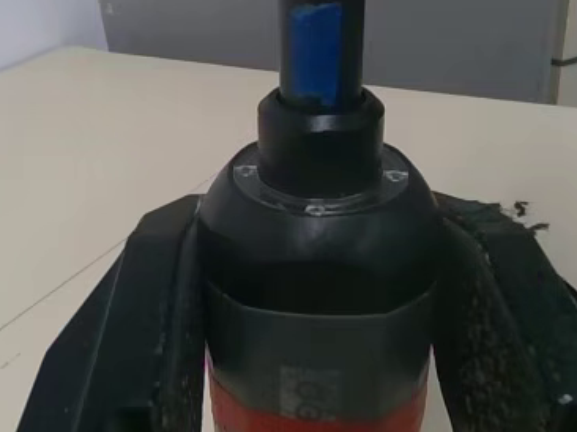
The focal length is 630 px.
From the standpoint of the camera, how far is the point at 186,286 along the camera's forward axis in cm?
7.3

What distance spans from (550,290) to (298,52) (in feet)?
0.125

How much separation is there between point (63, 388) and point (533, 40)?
61.9cm

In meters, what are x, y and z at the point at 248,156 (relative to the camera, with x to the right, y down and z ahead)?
(-0.006, -0.008, 0.085)

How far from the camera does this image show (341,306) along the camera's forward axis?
0.243 ft

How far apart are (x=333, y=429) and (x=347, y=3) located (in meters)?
0.053

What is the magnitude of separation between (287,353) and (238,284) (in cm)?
1.0

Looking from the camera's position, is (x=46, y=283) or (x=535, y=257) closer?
(x=535, y=257)

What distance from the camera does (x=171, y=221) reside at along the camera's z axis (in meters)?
0.081

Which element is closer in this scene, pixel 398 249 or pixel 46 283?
pixel 398 249

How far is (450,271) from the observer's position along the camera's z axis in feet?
0.269

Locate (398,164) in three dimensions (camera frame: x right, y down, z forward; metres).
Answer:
(0.014, -0.007, 0.083)

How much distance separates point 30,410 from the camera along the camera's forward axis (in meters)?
0.062

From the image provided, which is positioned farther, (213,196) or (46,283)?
(46,283)

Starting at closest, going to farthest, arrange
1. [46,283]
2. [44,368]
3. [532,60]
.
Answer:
[44,368] → [46,283] → [532,60]

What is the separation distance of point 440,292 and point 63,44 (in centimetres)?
80.7

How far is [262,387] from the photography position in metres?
0.082

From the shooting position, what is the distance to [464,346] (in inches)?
3.07

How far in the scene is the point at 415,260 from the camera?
7.6 cm

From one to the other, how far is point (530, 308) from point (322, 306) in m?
0.023

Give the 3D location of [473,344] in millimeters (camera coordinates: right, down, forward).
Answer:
(22, 15, 75)

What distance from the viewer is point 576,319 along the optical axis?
0.067m

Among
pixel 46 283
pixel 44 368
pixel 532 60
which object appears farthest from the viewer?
pixel 532 60
